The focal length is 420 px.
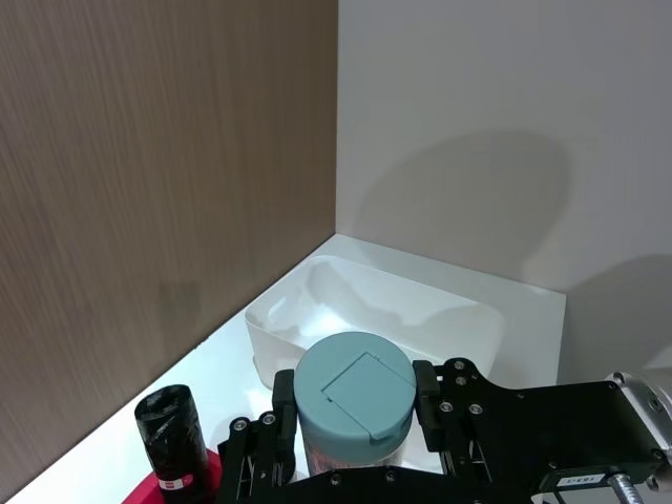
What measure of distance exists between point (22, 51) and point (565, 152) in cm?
71.2

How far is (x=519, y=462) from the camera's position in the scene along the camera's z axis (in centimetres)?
19.0

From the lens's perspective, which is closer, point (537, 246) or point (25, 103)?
point (25, 103)

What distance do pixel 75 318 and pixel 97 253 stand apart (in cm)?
7.6

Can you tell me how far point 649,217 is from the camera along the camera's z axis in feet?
2.120

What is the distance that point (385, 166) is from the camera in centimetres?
83.6

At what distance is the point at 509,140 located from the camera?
0.699 metres

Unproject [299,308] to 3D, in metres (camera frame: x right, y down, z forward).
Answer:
(-0.059, 0.097, 0.646)

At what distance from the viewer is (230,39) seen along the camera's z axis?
548mm

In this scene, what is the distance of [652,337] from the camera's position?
0.718m

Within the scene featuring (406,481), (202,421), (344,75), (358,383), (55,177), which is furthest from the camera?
(344,75)

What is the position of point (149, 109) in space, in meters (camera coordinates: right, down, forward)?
(-0.215, -0.156, 0.471)

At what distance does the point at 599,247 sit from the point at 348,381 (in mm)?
690

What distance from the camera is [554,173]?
68.7cm

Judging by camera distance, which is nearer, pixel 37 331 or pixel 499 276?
pixel 37 331

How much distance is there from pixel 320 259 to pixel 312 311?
8.7 cm

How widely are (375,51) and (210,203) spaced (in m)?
0.414

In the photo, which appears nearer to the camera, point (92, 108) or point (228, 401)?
point (92, 108)

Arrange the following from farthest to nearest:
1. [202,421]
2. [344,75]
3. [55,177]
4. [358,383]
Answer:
[344,75], [202,421], [55,177], [358,383]

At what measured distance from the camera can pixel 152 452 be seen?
0.330 m

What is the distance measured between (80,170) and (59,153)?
2.6 cm

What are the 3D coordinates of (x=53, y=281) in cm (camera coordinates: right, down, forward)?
(-29.3, 3.7, 42.2)

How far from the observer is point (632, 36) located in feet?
1.862
